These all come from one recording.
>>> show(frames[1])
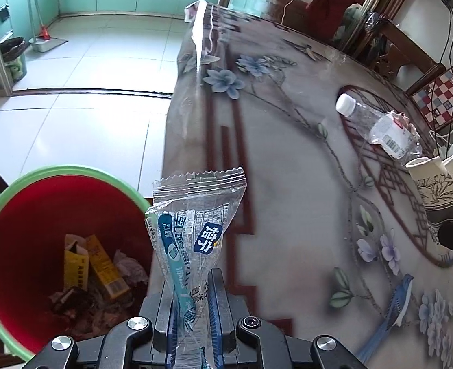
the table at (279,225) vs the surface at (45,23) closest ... the table at (279,225)
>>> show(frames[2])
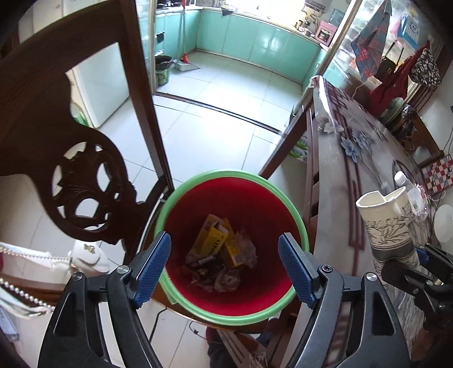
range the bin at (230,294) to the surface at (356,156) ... 0.40 meters
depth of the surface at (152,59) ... 1.06 meters
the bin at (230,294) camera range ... 0.33 meters
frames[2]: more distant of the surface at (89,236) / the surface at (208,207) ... the surface at (208,207)
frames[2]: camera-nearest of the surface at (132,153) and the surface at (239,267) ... the surface at (239,267)
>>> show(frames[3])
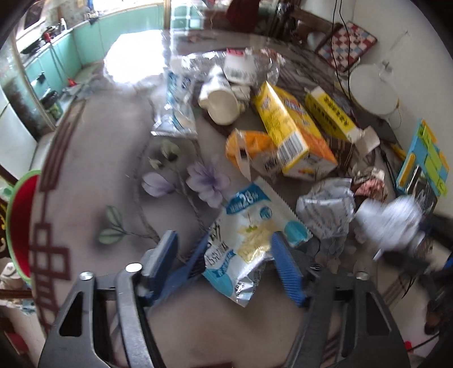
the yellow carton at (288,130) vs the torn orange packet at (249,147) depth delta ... 0.02 meters
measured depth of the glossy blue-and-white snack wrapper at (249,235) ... 0.16 meters
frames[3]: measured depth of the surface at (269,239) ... 0.15 meters
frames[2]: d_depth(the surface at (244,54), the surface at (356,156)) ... 1.64 meters
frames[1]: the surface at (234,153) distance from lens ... 0.25 meters
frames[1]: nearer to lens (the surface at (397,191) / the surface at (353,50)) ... the surface at (397,191)
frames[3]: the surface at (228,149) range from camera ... 0.15 meters
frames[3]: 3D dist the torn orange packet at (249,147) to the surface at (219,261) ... 0.09 meters
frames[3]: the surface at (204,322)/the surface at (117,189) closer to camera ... the surface at (204,322)
